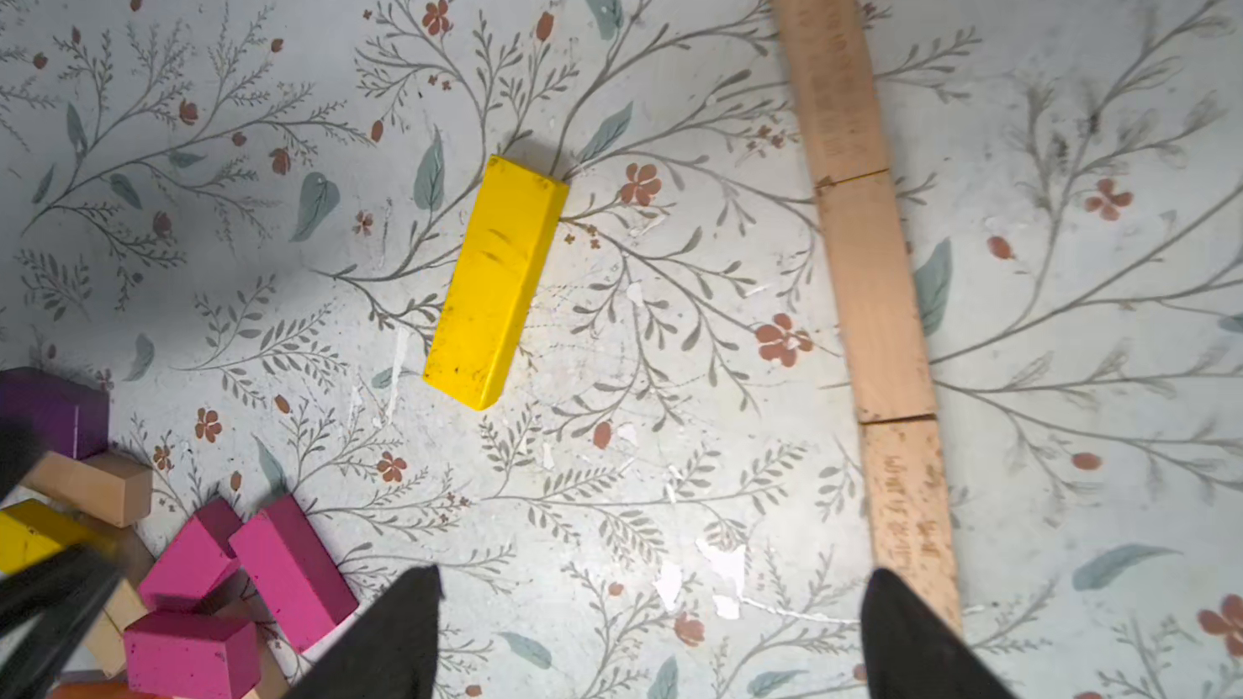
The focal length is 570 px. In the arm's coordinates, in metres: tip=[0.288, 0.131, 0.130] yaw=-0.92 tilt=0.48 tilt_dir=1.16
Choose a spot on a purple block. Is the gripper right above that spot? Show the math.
Purple block: pixel (50, 410)
Where the gripper would land: (736, 407)
Gap right in the image ≈ -0.344 m
Gap up in the image ≈ -0.024 m
Image right, in the arm's axes = (cos(yaw), sin(yaw)) = (cos(-0.92), sin(-0.92)) = (0.606, -0.796)
Image up, in the arm's axes = (-sin(yaw), cos(yaw)) = (0.796, 0.606)
Move = gap right * image right + gap up * image up = -0.344 * (0.606, -0.796) + (-0.024) * (0.796, 0.606) = (-0.228, 0.259) m
New position = tip + move = (0.288, 0.131) + (-0.228, 0.259) = (0.060, 0.390) m
Distance to move = sqrt((-0.228)^2 + 0.259^2) = 0.345 m
Lined up (within 0.02 m)? 0.345 >= 0.02, so no
